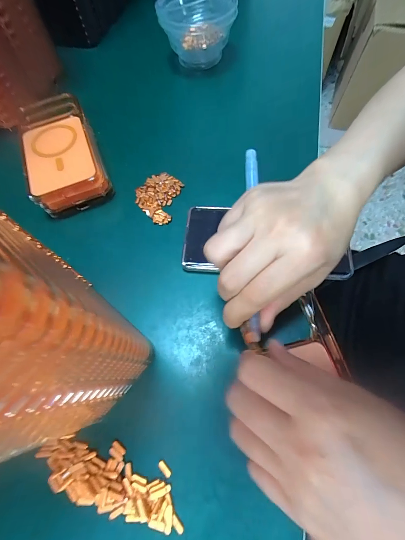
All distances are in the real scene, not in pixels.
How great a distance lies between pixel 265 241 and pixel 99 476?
20.6 centimetres

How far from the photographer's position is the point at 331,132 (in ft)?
4.97

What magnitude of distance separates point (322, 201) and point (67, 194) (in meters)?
0.25

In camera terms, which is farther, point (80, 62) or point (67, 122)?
point (80, 62)

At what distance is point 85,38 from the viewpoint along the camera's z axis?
0.43 metres

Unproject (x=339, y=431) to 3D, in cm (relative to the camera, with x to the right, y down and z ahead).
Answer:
(6.1, 7.1, 11.3)

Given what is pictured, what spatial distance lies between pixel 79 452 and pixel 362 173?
0.31m

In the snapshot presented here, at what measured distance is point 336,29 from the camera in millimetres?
1407

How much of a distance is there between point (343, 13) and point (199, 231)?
6.043 ft

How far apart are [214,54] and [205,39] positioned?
0.03m

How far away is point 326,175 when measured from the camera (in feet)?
0.65

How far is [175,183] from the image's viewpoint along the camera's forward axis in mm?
304

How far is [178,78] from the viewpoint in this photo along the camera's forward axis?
419 mm

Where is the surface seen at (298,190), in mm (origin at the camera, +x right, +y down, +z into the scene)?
(70, -58, 186)

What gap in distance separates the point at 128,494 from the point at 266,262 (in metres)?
0.19

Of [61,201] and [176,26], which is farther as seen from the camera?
[176,26]

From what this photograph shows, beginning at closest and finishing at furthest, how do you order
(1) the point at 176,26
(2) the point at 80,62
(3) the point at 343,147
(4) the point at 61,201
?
(3) the point at 343,147 < (4) the point at 61,201 < (1) the point at 176,26 < (2) the point at 80,62

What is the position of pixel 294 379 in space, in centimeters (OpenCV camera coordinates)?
(4.7, 5.5, 13.0)

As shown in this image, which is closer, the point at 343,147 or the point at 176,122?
the point at 343,147

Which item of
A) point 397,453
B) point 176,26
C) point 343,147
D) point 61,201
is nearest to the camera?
point 397,453

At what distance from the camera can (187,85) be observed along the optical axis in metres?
0.43

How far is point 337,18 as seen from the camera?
1.34m

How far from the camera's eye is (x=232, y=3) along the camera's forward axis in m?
0.38
